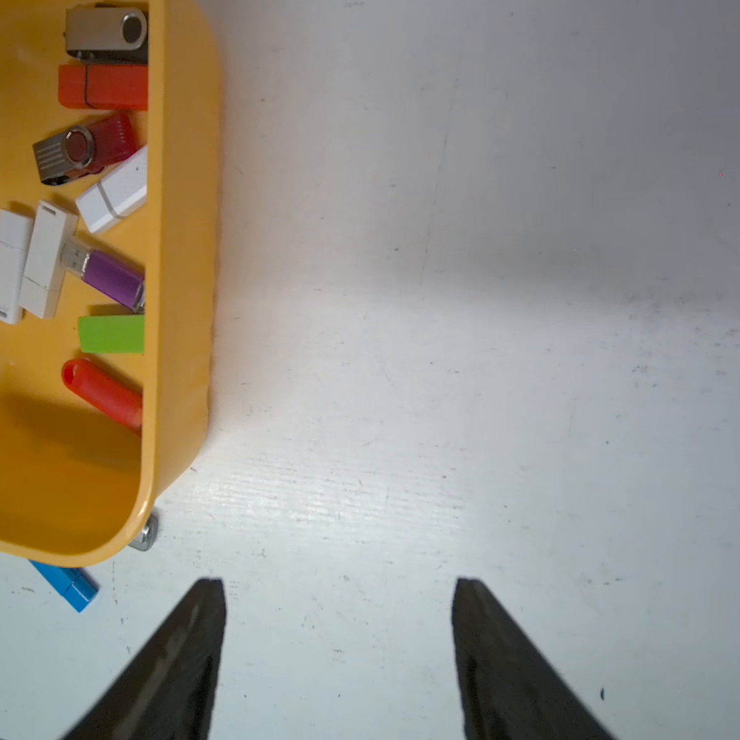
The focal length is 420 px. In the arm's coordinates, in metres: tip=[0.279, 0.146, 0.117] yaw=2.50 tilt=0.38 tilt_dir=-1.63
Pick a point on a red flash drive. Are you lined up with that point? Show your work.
Red flash drive: pixel (96, 86)
Going straight down, the gripper lands at: (377, 442)
Offset right in the picture ≈ -0.134 m
Offset up in the picture ≈ 0.156 m
Picture right, in the arm's axes = (cos(yaw), sin(yaw)) = (cos(2.50), sin(2.50)) = (-0.801, 0.598)
Picture up, in the arm's axes = (-sin(yaw), cos(yaw)) = (-0.598, -0.801)
Move = offset right · picture right + offset up · picture up = -0.134 · (-0.801, 0.598) + 0.156 · (-0.598, -0.801) = (0.014, -0.205) m
Target = tip + move = (0.279, 0.146) + (0.014, -0.205) = (0.293, -0.059) m
Length of the move = √(0.014² + (-0.205)²) = 0.205 m
Lined up (within 0.02 m)? 0.205 ≥ 0.02, so no
